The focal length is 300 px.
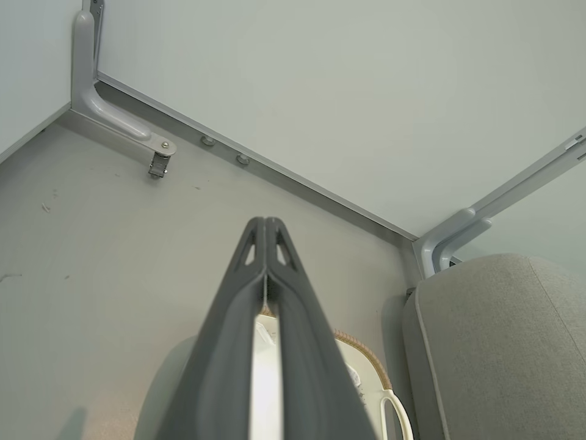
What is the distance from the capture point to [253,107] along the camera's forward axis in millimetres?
640

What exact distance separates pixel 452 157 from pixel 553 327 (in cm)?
38.2

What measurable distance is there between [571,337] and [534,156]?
41.0 centimetres

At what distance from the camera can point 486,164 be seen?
2.355 feet

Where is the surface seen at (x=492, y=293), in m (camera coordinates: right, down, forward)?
(0.339, 0.124, 0.547)

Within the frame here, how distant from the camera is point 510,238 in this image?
0.892 meters

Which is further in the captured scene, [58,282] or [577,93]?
[577,93]

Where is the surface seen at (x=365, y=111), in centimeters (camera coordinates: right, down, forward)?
(15.1, -22.6, 63.8)

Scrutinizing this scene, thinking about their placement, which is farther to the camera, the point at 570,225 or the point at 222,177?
the point at 570,225

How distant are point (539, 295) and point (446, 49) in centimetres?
43.8

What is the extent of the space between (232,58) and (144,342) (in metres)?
0.532

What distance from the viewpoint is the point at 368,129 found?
0.667 m

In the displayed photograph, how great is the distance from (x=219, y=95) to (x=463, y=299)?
0.622 meters

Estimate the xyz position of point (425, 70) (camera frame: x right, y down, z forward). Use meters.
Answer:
(0.246, -0.278, 0.573)

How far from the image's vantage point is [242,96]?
2.042 ft

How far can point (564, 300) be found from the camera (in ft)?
1.635

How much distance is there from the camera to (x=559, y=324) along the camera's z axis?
0.472 m

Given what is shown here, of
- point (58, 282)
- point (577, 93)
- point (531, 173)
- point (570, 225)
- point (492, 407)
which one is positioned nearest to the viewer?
point (58, 282)

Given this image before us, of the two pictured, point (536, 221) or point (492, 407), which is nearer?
point (492, 407)

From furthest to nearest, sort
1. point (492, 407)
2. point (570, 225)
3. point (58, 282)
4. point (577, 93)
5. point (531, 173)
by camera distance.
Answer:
1. point (570, 225)
2. point (531, 173)
3. point (577, 93)
4. point (492, 407)
5. point (58, 282)

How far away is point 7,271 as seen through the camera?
0.383 m

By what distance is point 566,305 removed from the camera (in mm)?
492

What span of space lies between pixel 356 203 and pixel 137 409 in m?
0.656
